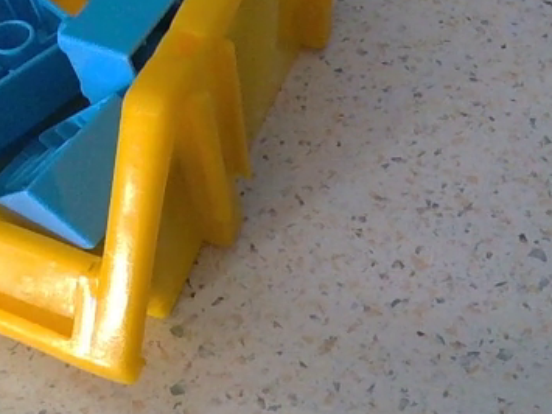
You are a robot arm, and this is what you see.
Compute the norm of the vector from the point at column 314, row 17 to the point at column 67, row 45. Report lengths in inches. I get 3.9 inches.
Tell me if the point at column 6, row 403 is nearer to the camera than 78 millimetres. no
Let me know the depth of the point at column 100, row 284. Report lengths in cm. About 13.5 centimetres from the camera.
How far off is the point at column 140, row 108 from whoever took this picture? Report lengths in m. 0.120 metres or so.
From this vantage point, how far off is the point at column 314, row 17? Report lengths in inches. That's 8.7 inches.
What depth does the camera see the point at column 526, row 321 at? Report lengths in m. It's about 0.170 metres away.
